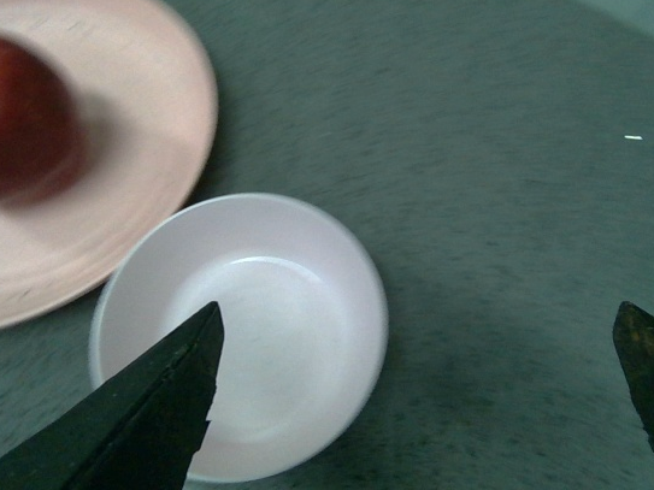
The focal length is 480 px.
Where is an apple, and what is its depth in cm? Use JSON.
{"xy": [34, 135], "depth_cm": 21.2}
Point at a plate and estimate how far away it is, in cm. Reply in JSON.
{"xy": [135, 65], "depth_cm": 30.3}
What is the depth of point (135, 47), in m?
0.307
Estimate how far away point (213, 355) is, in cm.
9.5
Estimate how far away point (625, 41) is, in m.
0.373
